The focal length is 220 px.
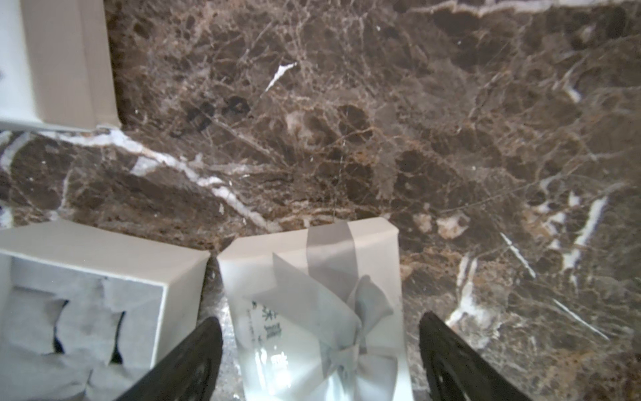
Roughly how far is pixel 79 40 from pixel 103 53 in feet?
0.041

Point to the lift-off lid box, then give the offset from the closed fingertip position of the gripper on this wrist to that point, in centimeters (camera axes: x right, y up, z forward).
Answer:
(104, 243), offset (-9.5, 3.3, 0.3)

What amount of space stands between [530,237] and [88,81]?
21.3 centimetres

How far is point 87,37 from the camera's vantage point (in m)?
0.089

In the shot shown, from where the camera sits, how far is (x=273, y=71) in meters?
0.106

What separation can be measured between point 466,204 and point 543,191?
0.130ft

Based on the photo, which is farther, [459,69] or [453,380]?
[459,69]

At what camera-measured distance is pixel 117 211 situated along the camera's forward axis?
11.1 centimetres

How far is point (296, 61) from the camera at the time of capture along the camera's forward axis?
105mm

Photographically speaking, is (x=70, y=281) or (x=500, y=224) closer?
(x=70, y=281)

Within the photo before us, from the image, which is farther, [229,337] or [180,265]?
[229,337]

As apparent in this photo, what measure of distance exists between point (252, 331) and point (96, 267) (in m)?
0.059

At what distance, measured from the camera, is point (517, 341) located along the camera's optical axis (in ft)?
0.404

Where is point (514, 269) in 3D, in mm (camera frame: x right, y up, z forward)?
(104, -34, 119)

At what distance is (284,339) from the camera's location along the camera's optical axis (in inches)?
3.59

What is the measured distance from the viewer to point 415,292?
119mm

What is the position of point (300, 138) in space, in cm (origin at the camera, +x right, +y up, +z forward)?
(-0.9, 2.8, 10.9)

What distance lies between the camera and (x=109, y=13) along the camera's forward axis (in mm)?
101

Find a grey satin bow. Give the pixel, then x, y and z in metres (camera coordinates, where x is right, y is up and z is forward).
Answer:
[327,304], at (0.003, -0.037, 0.086)
